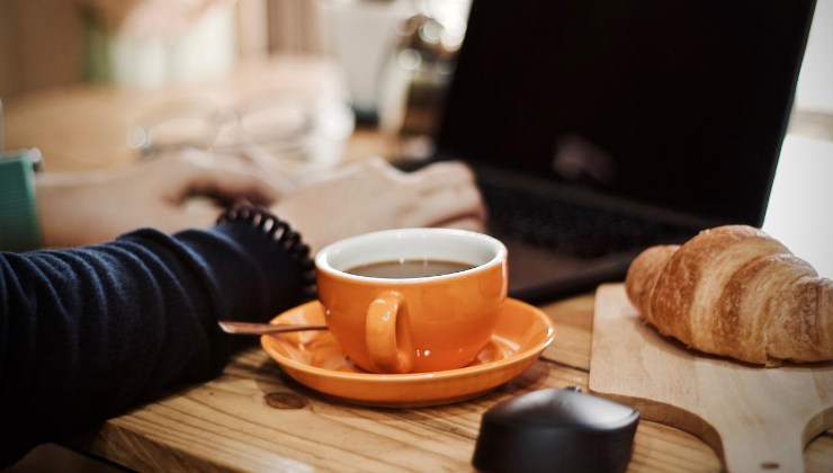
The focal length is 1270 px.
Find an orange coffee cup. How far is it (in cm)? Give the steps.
Location: (412, 296)
Opposite edges: (322, 301), (504, 292)
Apparent size = √((504 − 322)² + (301 − 292)²) = 182 px
True size ≈ 8.9 cm
Distance = focal length × true size ÷ apparent size = 1270 × 8.9 ÷ 182 = 62.1 cm
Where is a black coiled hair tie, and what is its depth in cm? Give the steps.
Location: (279, 237)
Opposite edges: (233, 205), (318, 292)
Apparent size = √((318 − 233)² + (292 − 205)²) = 122 px
True size ≈ 6.9 cm
Distance = focal length × true size ÷ apparent size = 1270 × 6.9 ÷ 122 = 71.8 cm
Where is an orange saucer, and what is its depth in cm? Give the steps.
Location: (413, 386)
Opposite edges: (278, 364), (551, 341)
Apparent size = √((551 − 278)² + (364 − 341)²) = 274 px
True size ≈ 13.2 cm
Distance = focal length × true size ÷ apparent size = 1270 × 13.2 ÷ 274 = 61.2 cm
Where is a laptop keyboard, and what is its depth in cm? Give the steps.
Location: (572, 224)
Opposite edges: (489, 208), (691, 235)
Apparent size = √((691 − 489)² + (235 − 208)²) = 204 px
True size ≈ 13.8 cm
Distance = focal length × true size ÷ apparent size = 1270 × 13.8 ÷ 204 = 85.9 cm
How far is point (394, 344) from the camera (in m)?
0.600
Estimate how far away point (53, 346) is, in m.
0.604
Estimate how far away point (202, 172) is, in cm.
88.2
